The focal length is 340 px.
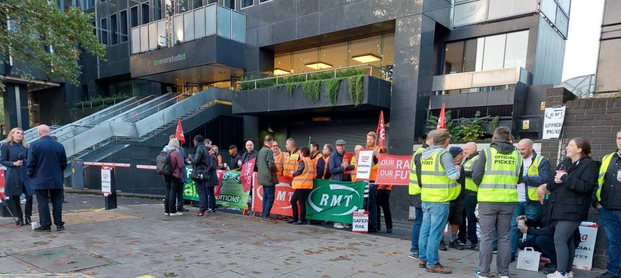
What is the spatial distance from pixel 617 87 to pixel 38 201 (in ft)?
34.8

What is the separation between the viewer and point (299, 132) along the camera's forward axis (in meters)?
18.5

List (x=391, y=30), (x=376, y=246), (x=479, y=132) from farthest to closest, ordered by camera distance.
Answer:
(x=391, y=30)
(x=479, y=132)
(x=376, y=246)

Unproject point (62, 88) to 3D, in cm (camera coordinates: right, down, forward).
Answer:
(-2120, -432, 2944)

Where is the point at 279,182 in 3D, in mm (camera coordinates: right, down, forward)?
(-738, 1045, 8312)

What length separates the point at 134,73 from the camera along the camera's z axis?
74.7ft

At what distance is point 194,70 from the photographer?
21.0 metres

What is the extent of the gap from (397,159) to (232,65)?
45.9ft

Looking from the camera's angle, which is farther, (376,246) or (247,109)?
(247,109)

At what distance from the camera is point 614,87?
20.2ft

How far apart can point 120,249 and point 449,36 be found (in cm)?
1474

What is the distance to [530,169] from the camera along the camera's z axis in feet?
16.9

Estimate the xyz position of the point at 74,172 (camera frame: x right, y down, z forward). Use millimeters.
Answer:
(-8210, 1152, 12016)

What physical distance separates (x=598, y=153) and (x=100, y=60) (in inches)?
1277

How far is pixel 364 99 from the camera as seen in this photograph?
13.5 m

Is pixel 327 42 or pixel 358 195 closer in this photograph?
pixel 358 195

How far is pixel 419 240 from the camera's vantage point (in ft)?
16.0

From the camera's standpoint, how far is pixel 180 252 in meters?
5.26

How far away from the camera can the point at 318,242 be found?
6.16 metres

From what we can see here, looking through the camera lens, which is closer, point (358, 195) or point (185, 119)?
point (358, 195)

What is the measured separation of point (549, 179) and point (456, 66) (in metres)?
11.1

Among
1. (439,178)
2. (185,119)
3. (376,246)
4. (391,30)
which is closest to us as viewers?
(439,178)

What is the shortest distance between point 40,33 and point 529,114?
19289 mm
